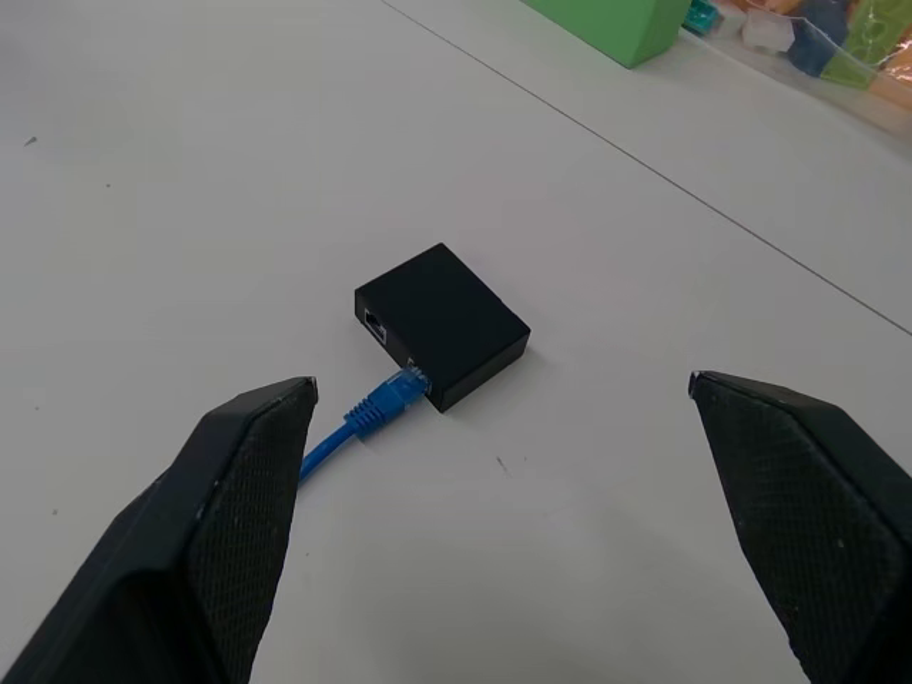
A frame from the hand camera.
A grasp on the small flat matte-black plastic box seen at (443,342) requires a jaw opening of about 5.3 cm.
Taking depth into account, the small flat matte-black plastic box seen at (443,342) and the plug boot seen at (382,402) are 2.9 cm apart.
